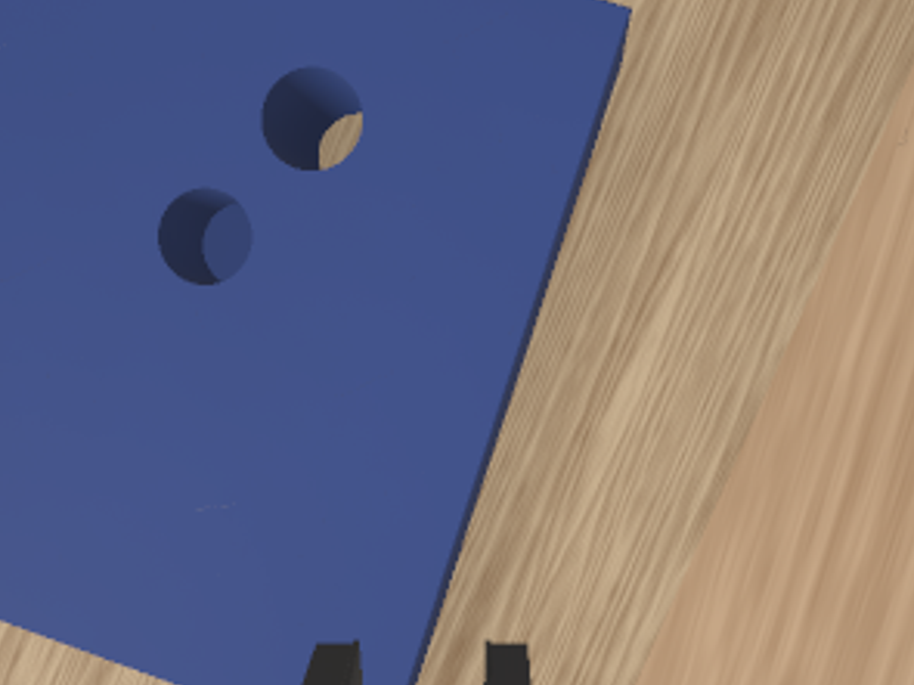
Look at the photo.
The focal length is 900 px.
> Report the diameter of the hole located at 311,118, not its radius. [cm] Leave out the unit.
2.7
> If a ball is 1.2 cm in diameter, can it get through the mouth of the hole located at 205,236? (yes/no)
Yes.
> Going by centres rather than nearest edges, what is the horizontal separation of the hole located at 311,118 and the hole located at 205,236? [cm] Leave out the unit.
4.2
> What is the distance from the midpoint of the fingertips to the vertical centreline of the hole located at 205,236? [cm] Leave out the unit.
10.1
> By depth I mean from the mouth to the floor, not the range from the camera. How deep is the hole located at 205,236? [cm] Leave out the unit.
2.9
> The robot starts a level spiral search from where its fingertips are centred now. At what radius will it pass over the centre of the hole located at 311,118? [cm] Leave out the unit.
10.7
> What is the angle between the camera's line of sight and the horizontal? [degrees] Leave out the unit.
83
